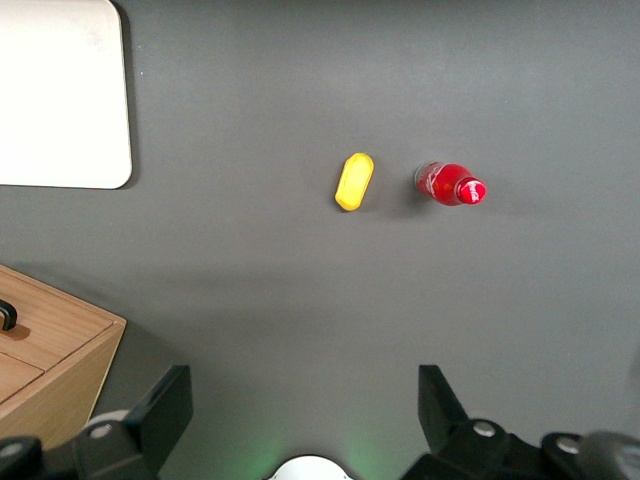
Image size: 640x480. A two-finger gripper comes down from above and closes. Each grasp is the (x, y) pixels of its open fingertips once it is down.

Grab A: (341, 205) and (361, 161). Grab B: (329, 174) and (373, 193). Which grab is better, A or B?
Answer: B

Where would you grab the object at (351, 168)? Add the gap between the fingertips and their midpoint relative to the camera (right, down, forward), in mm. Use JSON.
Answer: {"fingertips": [[334, 174], [371, 187]], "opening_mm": 57, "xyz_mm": [41, -87, 561]}

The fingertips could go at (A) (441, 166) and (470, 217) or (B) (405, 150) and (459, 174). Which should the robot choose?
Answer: A

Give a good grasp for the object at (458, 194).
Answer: [[449, 210], [465, 163]]

